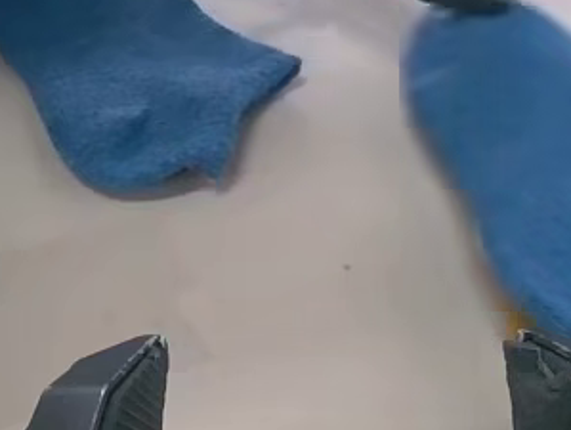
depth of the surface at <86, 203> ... 23 cm
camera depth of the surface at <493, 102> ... 23 cm
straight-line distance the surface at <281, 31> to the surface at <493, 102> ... 11 cm
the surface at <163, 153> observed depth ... 23 cm
